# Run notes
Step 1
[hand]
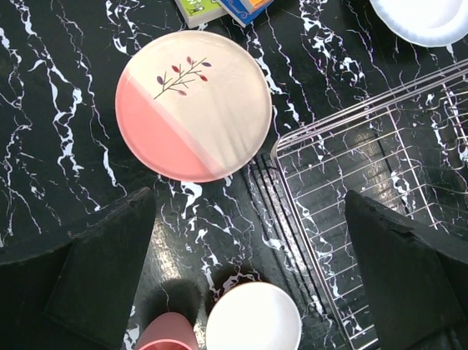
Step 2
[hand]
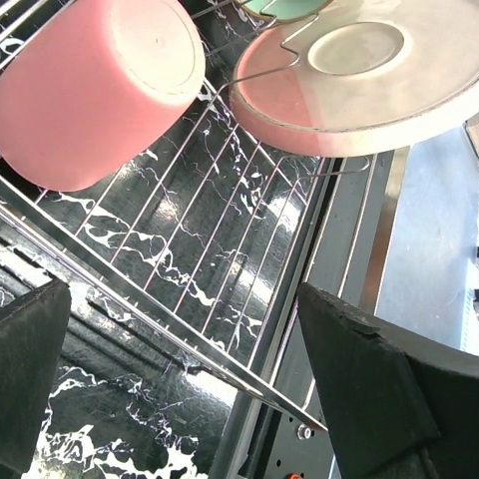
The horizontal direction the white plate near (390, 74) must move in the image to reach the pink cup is left.
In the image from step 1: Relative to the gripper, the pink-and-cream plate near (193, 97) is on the left.
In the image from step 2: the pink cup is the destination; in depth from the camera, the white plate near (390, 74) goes closer
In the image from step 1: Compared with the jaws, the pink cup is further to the left in the image.
